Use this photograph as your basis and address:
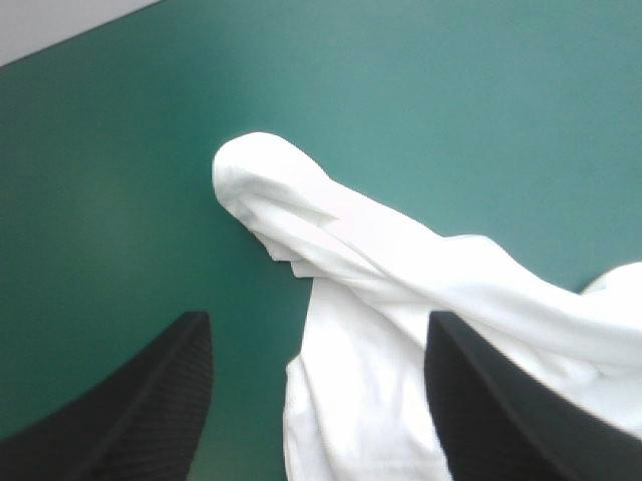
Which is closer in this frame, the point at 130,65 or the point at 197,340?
the point at 197,340

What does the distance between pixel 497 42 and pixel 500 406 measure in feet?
1.058

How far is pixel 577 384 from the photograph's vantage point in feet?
0.936

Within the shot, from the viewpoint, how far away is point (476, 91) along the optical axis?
0.340 metres

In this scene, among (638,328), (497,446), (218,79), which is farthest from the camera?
(218,79)

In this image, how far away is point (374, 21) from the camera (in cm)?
36.5

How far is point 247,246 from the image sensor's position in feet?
1.102

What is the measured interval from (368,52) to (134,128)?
0.181 meters

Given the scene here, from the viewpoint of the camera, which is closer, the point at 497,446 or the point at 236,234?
the point at 497,446

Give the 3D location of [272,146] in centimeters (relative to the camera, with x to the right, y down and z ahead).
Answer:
(-2.9, -4.6, 32.7)

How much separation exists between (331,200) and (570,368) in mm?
169

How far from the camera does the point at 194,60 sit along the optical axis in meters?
0.380

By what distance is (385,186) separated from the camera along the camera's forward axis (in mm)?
332

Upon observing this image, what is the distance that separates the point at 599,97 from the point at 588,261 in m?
0.109

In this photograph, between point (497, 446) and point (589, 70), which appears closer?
point (497, 446)

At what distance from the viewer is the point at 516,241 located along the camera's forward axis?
1.021ft

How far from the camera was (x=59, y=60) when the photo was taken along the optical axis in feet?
1.305

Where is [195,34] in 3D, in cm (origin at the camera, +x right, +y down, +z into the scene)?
(-9.4, -14.0, 38.5)

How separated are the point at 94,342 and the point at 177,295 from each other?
63mm

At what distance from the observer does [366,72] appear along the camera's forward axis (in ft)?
1.166

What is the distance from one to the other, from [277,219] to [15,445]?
249 mm

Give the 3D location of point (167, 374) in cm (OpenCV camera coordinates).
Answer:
(-2.7, 2.8, 8.9)

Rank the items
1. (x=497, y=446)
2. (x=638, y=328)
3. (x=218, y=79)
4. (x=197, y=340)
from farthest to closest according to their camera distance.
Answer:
1. (x=218, y=79)
2. (x=638, y=328)
3. (x=197, y=340)
4. (x=497, y=446)
